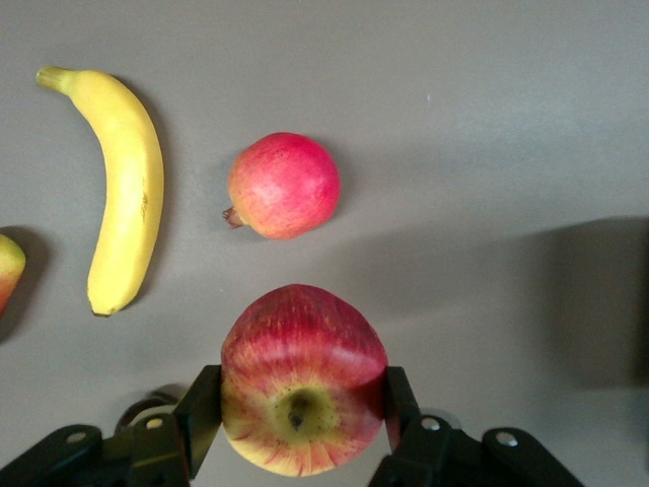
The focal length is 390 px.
Prompt: If you stood opposite the camera facing the lens, which side is the long yellow banana on, left or right?
Response: Right.

Prompt: If a sideways scanning beam hits the long yellow banana after the apple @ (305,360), is it travelling toward the left or right?
Response: Left.

Prompt: If the long yellow banana were perfectly sharp in this shot, would any blur on the apple come from it being behind the focus or in front of the focus?
Response: In front of the focus.

Prompt: Does `assert z(the apple) <= z(the pinkish-red round fruit @ (285,178))` pass, with z the distance along the camera's optical axis?
Response: Yes.

